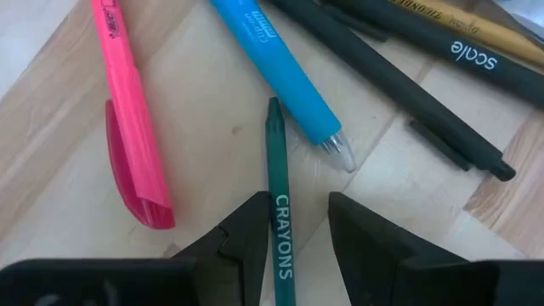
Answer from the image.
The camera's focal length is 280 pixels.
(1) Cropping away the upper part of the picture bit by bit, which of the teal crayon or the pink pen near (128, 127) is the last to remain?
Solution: the teal crayon
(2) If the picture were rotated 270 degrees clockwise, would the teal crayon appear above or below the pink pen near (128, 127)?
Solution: above
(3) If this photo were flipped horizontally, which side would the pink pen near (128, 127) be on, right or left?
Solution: right
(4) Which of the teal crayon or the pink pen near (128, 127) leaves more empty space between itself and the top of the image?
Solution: the teal crayon
